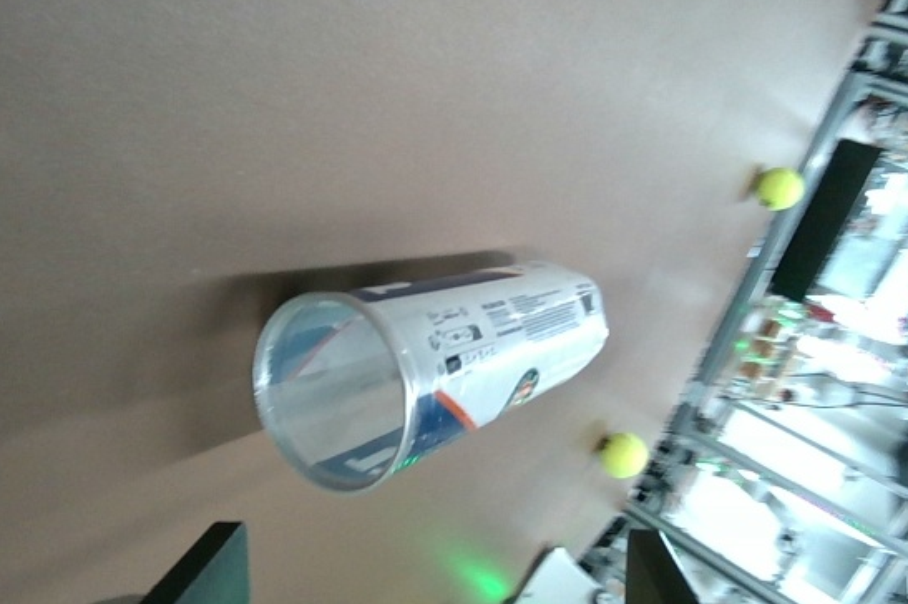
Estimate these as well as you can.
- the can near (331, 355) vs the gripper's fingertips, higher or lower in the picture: Higher
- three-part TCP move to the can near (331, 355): Left 5 centimetres / up 4 centimetres / forward 9 centimetres
